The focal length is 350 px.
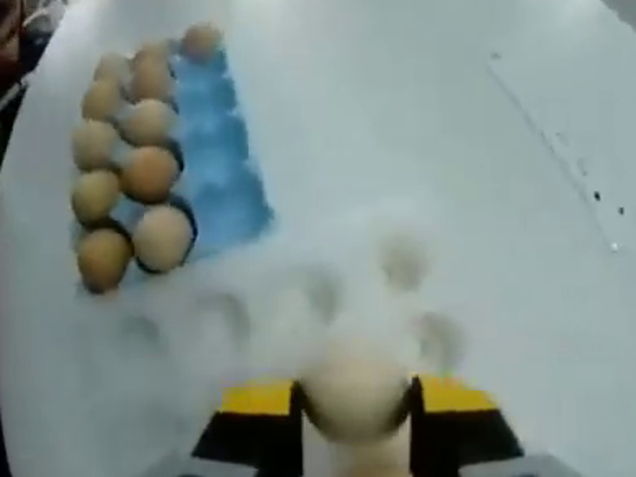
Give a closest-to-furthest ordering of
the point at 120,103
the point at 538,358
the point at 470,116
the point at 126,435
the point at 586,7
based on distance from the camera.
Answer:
the point at 126,435
the point at 538,358
the point at 120,103
the point at 470,116
the point at 586,7

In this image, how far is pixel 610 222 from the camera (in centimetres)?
22.4

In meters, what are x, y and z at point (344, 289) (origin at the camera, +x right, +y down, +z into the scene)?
(0.014, 0.027, 0.181)

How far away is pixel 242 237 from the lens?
0.20 metres

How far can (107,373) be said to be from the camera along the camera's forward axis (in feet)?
0.55

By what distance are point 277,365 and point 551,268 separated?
0.658ft

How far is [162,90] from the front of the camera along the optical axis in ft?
0.77

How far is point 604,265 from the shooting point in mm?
208

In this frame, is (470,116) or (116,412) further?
(470,116)

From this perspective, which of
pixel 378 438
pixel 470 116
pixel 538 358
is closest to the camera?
pixel 378 438

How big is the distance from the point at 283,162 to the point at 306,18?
21.3 centimetres

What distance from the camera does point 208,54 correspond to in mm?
262

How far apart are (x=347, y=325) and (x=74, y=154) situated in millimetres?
228

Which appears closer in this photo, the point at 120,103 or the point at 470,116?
the point at 120,103

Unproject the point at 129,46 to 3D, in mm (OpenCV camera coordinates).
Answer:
(-242, -230, 332)

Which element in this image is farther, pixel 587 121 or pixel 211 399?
pixel 587 121

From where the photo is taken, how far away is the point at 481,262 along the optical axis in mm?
214

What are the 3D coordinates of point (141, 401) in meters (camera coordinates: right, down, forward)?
(-0.101, 0.092, 0.160)

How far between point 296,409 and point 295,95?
25.4 cm

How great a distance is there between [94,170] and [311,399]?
221 mm

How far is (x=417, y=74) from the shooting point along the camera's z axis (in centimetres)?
29.2

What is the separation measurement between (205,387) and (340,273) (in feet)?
0.32

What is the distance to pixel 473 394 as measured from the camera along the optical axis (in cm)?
8.6
